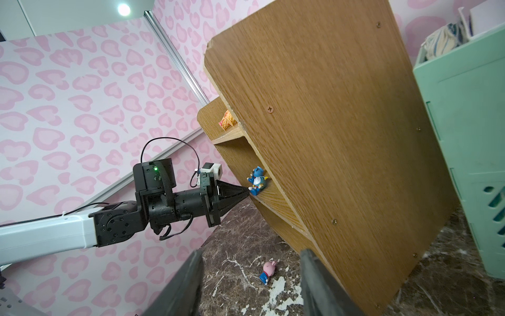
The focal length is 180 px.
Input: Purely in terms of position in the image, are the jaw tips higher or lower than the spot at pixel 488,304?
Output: higher
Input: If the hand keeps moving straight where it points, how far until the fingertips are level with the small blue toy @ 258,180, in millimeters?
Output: about 309mm
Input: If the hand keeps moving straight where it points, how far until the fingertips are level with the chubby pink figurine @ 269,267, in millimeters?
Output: about 207mm
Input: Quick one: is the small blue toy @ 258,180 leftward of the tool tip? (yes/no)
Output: no
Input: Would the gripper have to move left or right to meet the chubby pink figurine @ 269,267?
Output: right
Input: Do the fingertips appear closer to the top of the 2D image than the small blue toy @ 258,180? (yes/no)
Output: no
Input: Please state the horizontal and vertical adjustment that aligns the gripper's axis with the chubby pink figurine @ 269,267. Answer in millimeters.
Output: 42mm to the right and 315mm down
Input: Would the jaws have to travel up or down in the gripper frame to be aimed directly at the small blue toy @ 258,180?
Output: down
